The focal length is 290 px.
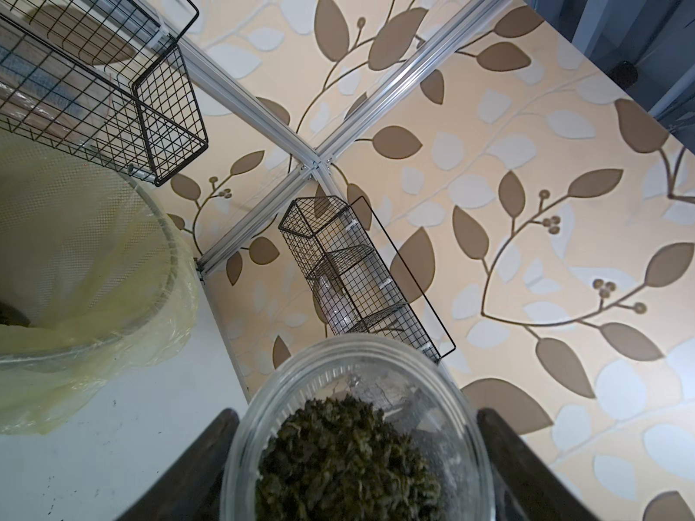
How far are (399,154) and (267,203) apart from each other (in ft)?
1.13

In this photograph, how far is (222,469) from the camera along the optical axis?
7.3cm

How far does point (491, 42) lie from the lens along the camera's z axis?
0.58m

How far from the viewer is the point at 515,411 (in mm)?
499

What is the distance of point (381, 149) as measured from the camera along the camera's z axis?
65.6 cm

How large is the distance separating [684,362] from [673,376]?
0.95 inches

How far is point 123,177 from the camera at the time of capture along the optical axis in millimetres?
359

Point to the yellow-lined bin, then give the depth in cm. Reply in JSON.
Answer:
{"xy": [77, 252], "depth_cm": 37.7}

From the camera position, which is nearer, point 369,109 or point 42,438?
point 42,438

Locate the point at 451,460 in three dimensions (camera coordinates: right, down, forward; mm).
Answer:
(28, 50, 76)

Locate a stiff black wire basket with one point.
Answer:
[339,266]

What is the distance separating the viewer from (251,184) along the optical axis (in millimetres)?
682

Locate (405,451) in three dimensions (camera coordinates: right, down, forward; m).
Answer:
(0.015, 0.045, 0.073)

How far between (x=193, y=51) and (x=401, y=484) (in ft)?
1.64

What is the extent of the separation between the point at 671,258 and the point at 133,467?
2.876 ft

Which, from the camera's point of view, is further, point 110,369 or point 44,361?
point 110,369

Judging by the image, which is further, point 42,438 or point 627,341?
point 627,341

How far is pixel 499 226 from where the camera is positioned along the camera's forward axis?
0.54m

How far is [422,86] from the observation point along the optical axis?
63.0 cm
